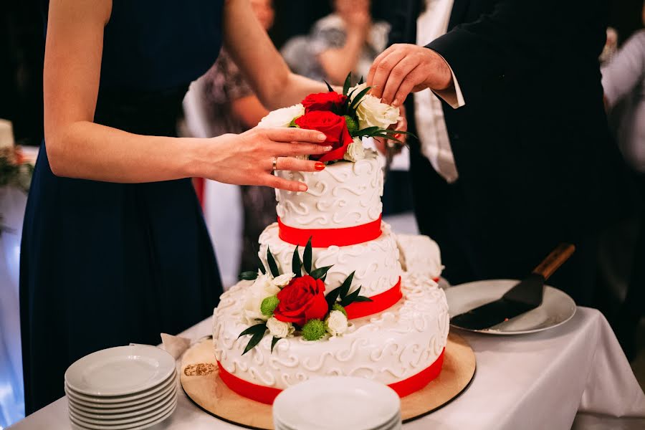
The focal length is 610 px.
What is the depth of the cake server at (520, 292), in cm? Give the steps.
Endpoints: (455, 327), (575, 247)
Actual size ≈ 45.2 cm
Size in the image = √((575 - 455)² + (327 - 247)²) = 144 px
Distance from the camera = focal length · actual size / size in the image = 610 · 45.2 / 144 = 191.5 cm
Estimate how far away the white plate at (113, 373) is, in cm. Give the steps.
Endpoints: (65, 379), (175, 361)
Actual size ≈ 25.4 cm
Size in the image = √((175 - 65)² + (379 - 361)²) = 111 px
Distance from the camera = focal length · actual size / size in the image = 610 · 25.4 / 111 = 139.6 cm
